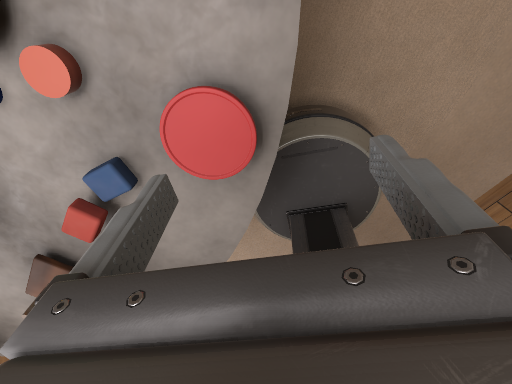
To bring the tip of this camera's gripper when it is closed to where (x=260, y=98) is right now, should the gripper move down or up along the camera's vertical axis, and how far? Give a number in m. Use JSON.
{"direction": "up", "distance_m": 0.110}

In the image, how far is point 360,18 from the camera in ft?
2.932

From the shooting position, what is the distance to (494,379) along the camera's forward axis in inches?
1.49

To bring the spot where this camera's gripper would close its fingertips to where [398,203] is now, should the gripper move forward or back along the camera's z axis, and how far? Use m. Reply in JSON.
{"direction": "back", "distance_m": 0.043}

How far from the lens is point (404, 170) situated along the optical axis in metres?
0.107

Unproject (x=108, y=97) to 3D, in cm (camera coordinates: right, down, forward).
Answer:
(-19.5, -12.5, 36.0)

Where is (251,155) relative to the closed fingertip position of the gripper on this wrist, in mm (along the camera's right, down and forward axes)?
(-11, -37, 206)

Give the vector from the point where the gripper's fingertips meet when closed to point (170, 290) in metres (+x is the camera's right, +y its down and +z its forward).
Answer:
(-0.026, 0.035, -0.087)

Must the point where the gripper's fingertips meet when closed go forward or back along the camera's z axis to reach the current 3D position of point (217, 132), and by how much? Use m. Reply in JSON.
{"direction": "forward", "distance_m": 0.192}

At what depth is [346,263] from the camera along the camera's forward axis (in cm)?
6.0

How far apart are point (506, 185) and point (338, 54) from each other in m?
1.002

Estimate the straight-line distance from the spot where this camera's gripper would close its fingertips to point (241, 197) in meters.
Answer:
0.291

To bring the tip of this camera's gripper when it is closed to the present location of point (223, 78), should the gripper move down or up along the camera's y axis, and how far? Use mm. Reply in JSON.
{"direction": "up", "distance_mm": 131}

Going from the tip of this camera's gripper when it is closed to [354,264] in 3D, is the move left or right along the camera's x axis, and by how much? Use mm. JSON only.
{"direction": "right", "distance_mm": 16}

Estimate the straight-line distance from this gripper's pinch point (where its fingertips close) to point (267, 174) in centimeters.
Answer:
26.7

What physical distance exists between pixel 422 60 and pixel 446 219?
3.674ft

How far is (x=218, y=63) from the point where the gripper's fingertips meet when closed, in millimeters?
236

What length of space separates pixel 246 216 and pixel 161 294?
1.315 ft

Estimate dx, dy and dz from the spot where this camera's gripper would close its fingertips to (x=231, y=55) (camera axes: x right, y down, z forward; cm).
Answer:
(-3.5, -15.2, 17.3)

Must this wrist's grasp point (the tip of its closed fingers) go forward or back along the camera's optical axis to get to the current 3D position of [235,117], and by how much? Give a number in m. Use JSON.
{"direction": "forward", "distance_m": 0.181}
